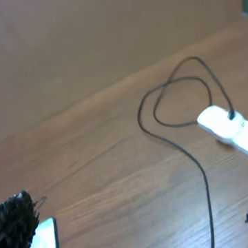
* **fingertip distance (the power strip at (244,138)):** 0.435 metres.
